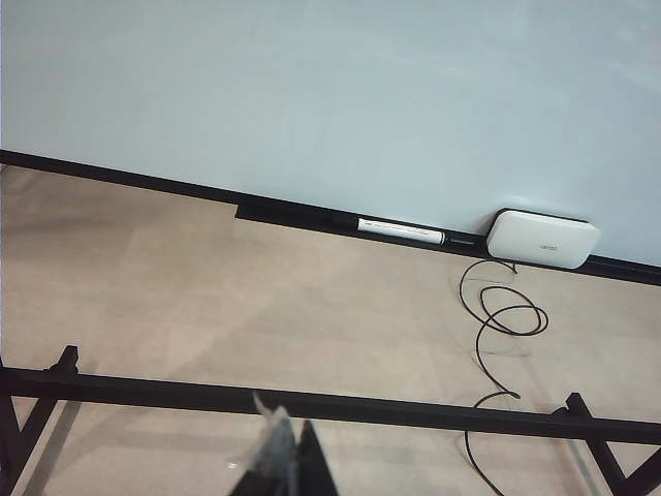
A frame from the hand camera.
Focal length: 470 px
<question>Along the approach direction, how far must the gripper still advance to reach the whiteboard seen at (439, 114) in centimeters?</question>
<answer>The whiteboard seen at (439, 114): 43.2 centimetres.</answer>
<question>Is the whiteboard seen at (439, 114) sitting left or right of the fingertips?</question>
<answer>For the whiteboard seen at (439, 114), it's right.</answer>
